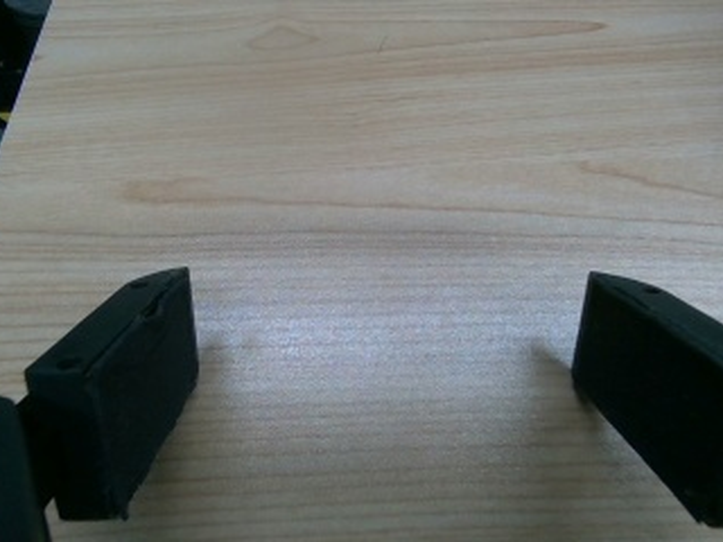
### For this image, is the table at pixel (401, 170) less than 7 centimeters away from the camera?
No

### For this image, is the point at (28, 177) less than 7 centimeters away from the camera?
No

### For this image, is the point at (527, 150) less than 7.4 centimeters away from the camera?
No

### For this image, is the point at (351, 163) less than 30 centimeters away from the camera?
Yes

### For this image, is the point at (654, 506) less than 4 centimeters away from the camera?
No

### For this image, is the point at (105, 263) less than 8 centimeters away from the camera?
No

